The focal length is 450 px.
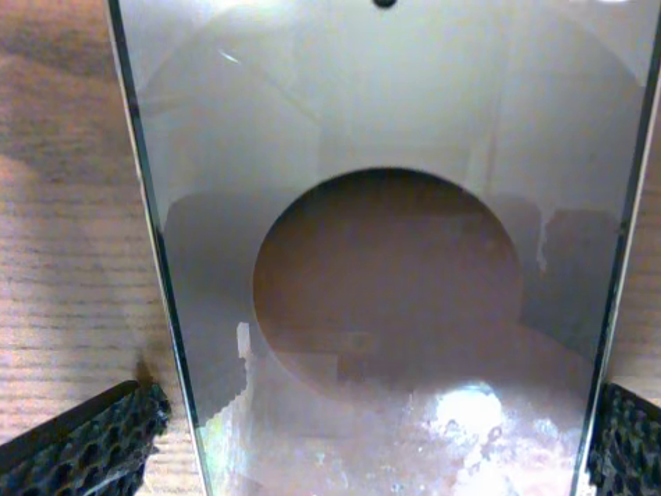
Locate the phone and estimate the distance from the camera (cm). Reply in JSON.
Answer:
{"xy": [390, 276], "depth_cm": 7.5}

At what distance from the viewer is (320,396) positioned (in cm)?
8.5

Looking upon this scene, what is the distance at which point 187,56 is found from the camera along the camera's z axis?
66mm

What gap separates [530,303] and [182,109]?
6.4 cm

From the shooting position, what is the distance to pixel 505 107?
6.4 centimetres

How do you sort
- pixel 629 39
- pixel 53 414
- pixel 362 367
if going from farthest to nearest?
pixel 53 414 → pixel 362 367 → pixel 629 39

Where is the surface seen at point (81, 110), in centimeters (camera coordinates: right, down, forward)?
(-4.2, -2.3, 8.0)

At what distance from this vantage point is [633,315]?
8.3cm

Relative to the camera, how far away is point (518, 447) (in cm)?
8.5

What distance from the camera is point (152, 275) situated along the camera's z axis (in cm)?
8.9

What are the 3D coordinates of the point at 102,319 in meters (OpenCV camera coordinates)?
(-0.045, 0.014, 0.094)

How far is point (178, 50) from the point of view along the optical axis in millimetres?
66

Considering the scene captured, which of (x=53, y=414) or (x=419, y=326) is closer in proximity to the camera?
(x=419, y=326)

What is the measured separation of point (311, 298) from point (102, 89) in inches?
1.93

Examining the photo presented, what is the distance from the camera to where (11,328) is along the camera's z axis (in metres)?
0.10

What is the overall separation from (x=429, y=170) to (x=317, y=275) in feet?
0.08

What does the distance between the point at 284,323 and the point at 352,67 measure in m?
0.04

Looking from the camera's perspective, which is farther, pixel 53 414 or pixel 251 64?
pixel 53 414
